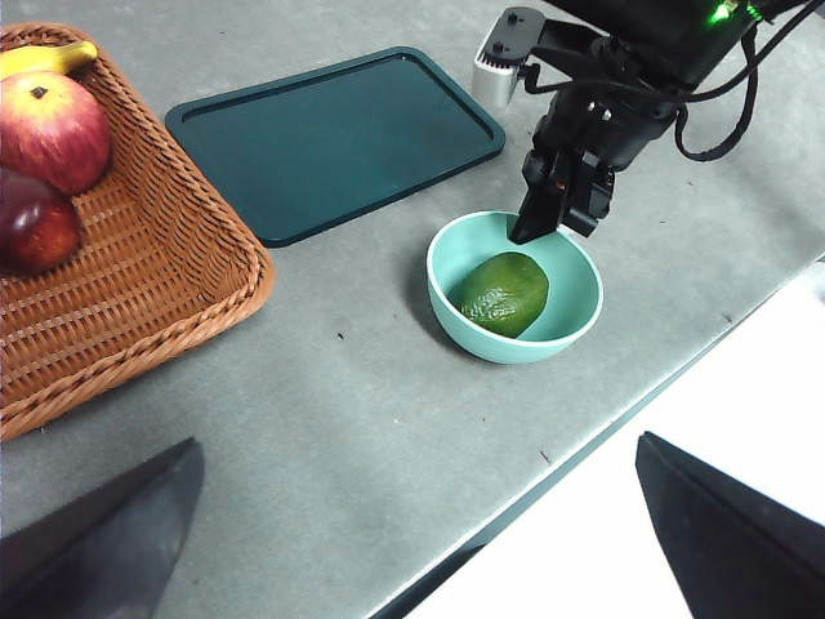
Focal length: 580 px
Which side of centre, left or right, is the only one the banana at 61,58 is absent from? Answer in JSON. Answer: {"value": "right"}
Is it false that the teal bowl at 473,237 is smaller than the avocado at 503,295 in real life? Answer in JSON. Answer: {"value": "yes"}
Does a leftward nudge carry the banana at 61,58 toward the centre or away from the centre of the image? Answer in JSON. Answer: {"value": "away from the centre"}
